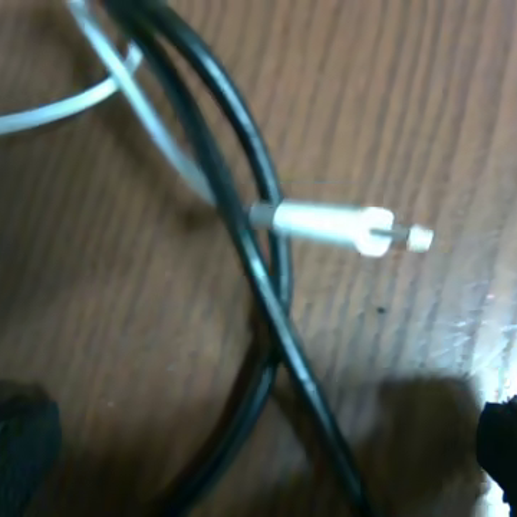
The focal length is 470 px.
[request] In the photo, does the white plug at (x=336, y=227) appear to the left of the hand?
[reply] no
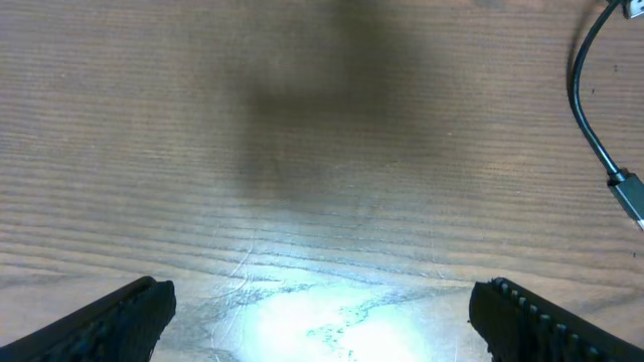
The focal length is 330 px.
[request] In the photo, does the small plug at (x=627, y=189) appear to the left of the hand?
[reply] no
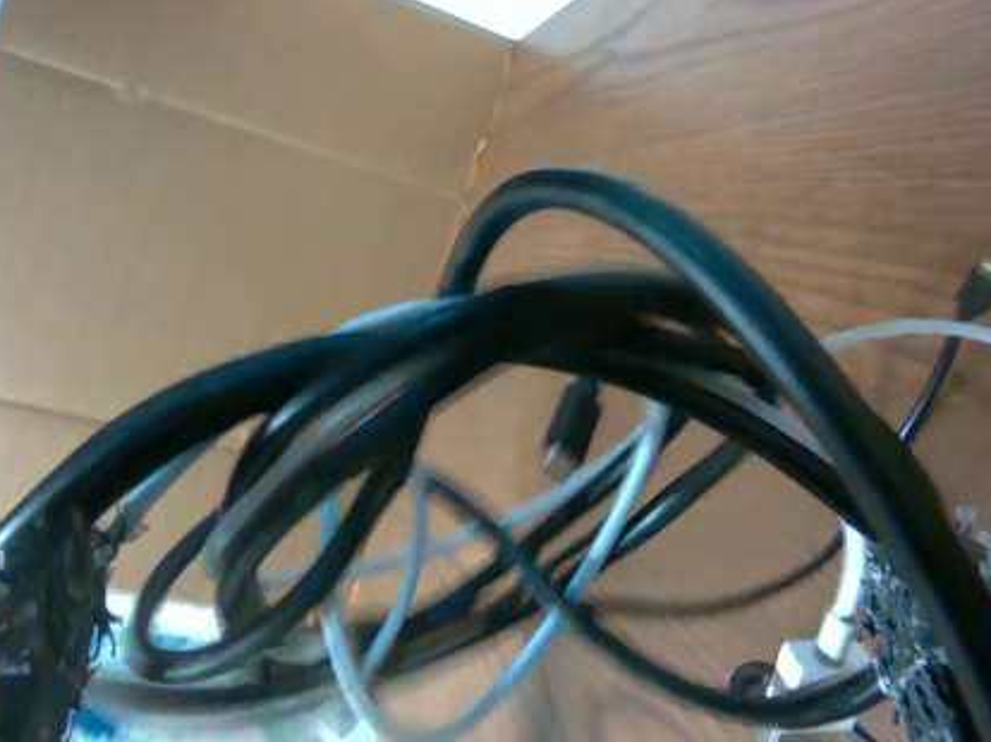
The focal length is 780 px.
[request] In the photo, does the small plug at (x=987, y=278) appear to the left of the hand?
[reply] no
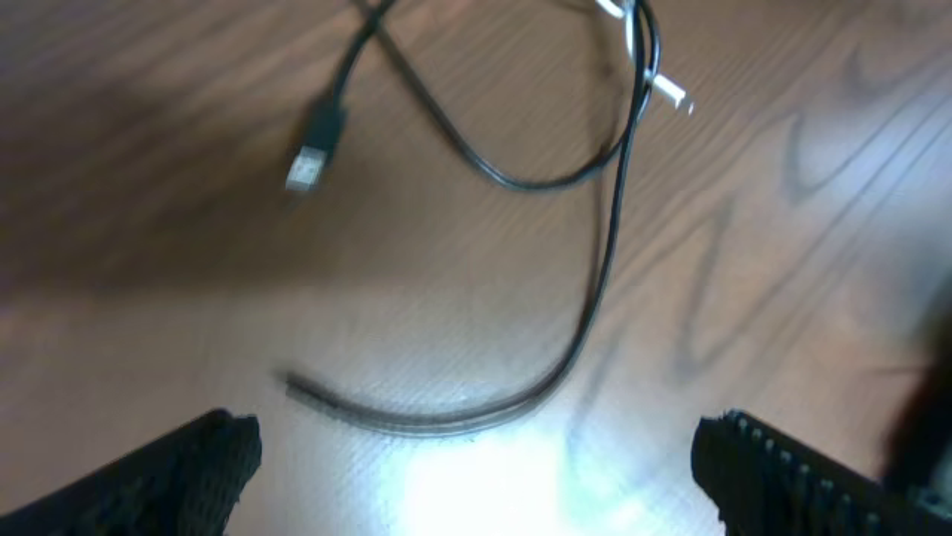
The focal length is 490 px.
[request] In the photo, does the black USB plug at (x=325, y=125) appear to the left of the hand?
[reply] yes
